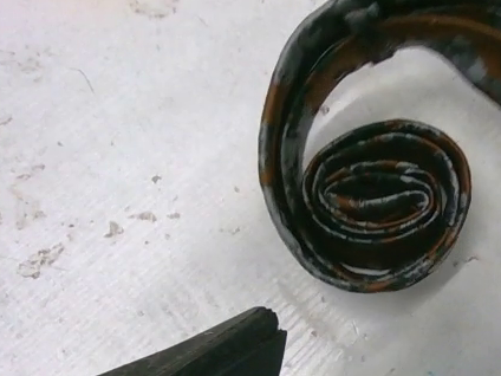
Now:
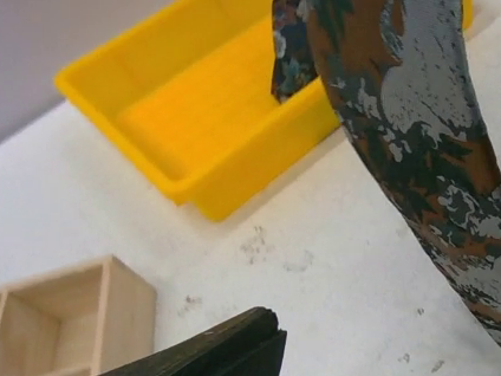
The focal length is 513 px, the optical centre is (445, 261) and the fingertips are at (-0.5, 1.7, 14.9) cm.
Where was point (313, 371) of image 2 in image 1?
[163, 165]
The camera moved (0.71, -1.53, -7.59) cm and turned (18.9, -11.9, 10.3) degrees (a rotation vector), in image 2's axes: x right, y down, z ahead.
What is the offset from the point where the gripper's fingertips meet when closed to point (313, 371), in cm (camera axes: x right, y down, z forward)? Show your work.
Same point in image 1: (163, 165)
Lens distortion: small, but the parallax is too slight for a reliable depth
Depth ≈ 36.3 cm
Right of the camera = (x - centre x) * depth / focal length = (313 - 445) * 36.3 / 513 = -9.3 cm
Down from the camera = (y - centre y) * depth / focal length = (371 - 261) * 36.3 / 513 = 7.8 cm
Offset = (right, down, depth) - fingertips = (-9.3, 7.8, 36.3) - (-0.5, 1.7, 14.9) = (-8.8, 6.1, 21.4) cm
Between the fingers? no
